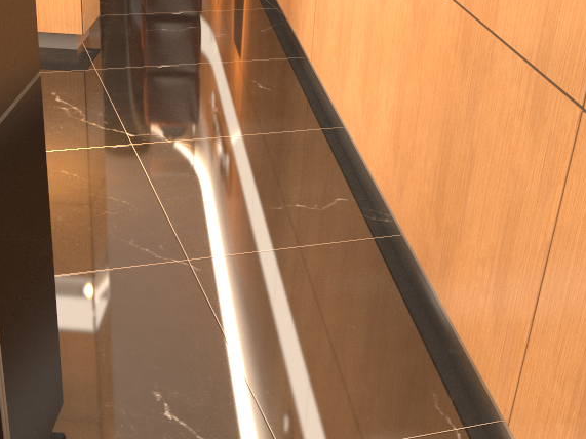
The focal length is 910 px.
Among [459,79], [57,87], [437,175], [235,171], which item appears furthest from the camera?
[57,87]

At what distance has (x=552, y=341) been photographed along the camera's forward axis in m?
2.02

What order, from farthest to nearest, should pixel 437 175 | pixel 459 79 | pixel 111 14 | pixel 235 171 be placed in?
pixel 111 14 > pixel 235 171 > pixel 437 175 > pixel 459 79

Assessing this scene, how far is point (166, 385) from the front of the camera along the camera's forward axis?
246 centimetres

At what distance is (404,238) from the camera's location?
10.8ft

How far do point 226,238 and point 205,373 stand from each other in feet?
2.56

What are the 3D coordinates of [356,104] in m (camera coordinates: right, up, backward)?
(0.26, 0.47, -3.74)

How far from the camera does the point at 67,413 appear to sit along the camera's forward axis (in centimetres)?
233

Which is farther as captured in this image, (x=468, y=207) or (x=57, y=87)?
(x=57, y=87)

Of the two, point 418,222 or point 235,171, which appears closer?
point 418,222

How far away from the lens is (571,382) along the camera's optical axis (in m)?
1.94

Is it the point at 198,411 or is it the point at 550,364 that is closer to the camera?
the point at 550,364

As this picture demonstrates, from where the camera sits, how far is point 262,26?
220 inches

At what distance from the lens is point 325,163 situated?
12.6 feet

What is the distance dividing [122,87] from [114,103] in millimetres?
213

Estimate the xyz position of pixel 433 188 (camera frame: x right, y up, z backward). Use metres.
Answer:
(0.43, 0.09, -2.80)

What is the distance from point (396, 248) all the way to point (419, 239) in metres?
0.29

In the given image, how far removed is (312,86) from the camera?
467 centimetres

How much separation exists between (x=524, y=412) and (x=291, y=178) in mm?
1729

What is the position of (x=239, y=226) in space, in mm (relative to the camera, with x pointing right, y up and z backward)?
(-194, -24, -3297)

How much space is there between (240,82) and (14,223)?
2.99m

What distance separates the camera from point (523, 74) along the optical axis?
2.15 meters

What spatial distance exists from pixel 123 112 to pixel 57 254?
1323mm
